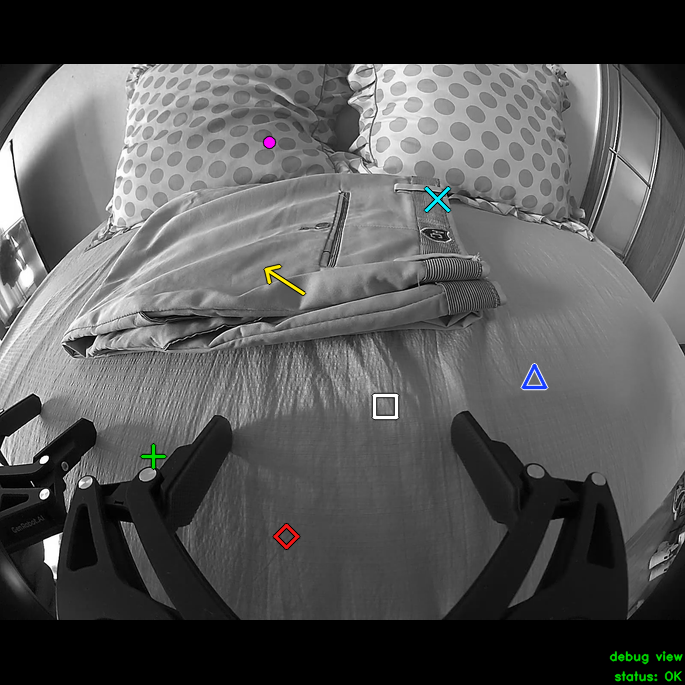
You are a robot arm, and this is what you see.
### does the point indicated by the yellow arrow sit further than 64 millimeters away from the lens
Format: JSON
{"estimate": true}

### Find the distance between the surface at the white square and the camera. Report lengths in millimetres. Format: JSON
{"estimate_mm": 117}

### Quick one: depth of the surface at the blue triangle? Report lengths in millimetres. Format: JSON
{"estimate_mm": 123}

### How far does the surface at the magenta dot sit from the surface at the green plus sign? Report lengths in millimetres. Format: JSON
{"estimate_mm": 399}

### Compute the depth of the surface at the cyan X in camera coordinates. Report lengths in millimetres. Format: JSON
{"estimate_mm": 215}

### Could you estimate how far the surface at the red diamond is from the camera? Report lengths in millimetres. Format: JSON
{"estimate_mm": 80}

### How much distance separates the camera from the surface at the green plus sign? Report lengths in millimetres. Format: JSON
{"estimate_mm": 96}

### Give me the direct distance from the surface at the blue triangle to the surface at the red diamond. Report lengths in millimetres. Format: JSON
{"estimate_mm": 151}

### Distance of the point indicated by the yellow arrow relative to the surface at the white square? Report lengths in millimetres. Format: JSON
{"estimate_mm": 105}

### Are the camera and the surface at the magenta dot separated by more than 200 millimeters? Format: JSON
{"estimate": true}

